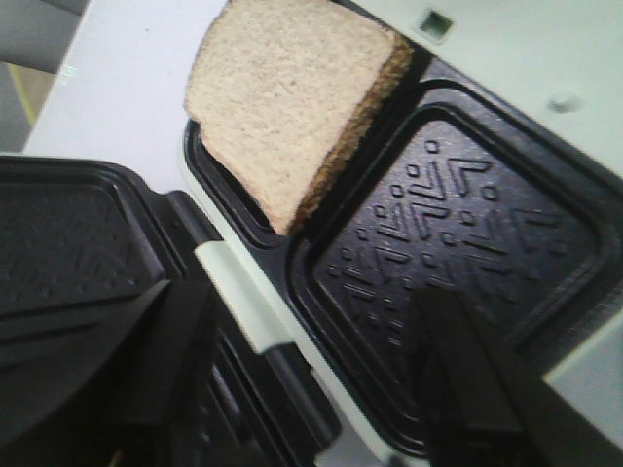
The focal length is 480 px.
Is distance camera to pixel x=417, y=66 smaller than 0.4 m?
Yes
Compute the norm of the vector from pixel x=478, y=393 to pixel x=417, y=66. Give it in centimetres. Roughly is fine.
17 cm
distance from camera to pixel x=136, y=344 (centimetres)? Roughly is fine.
9 cm
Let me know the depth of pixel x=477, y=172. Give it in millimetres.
199 mm
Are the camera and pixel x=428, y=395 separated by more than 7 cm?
Yes
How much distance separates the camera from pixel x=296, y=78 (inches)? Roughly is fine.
10 in
